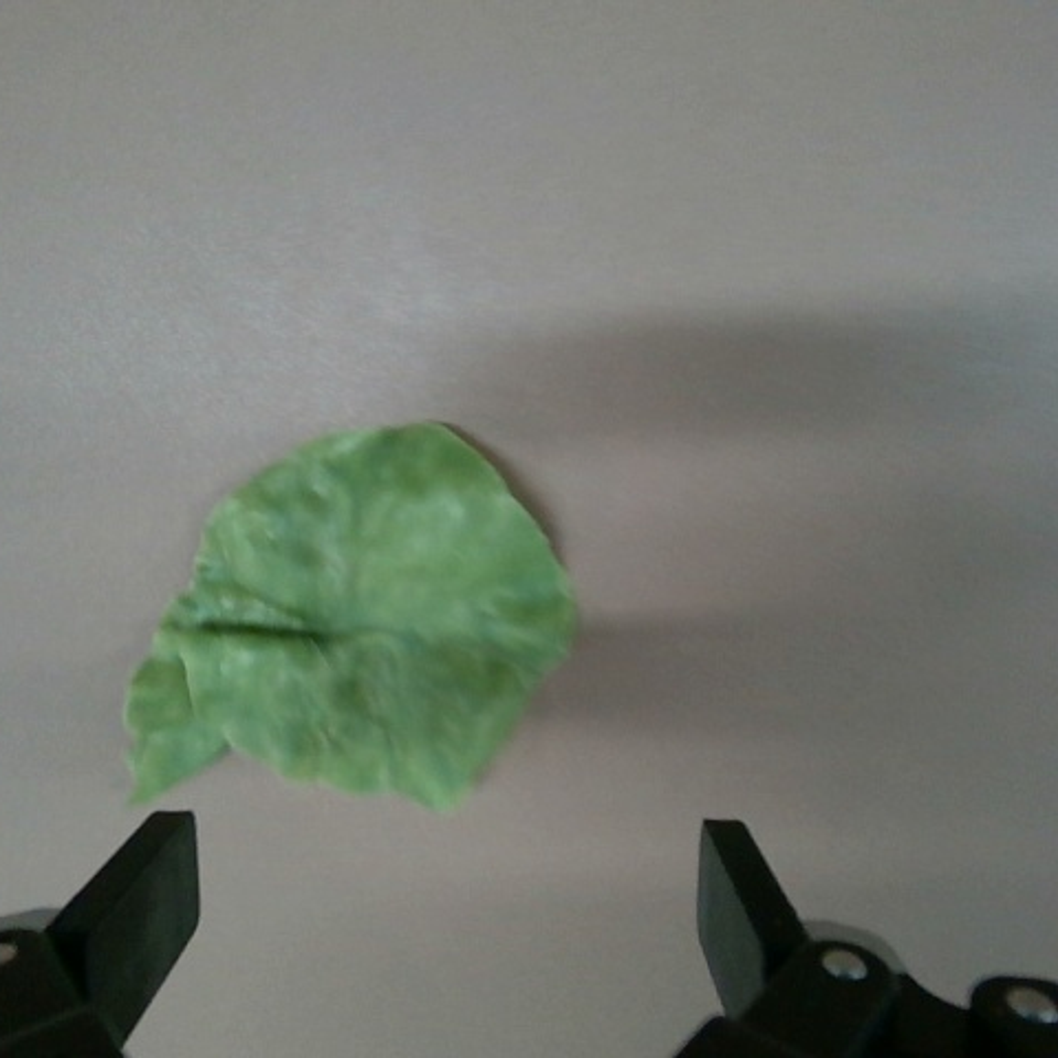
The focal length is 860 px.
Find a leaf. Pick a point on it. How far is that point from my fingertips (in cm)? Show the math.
Where the fingertips would meet: at (449, 861), depth ≈ 16.4 cm
Leaf: at (362, 622), depth ≈ 25.8 cm
Ahead = object depth - fingertip depth = 25.8 - 16.4 = 9.4 cm
Right of the fingertips ≈ -3.2 cm
Down from the fingertips ≈ -3.7 cm
Distance = sqrt(ahead^2 + right^2 + down^2) = sqrt(9.4^2 + (-3.2)^2 + (-3.7)^2) = 10.6 cm
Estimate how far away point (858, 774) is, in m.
0.26
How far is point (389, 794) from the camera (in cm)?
27.3
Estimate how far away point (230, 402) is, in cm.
25.7
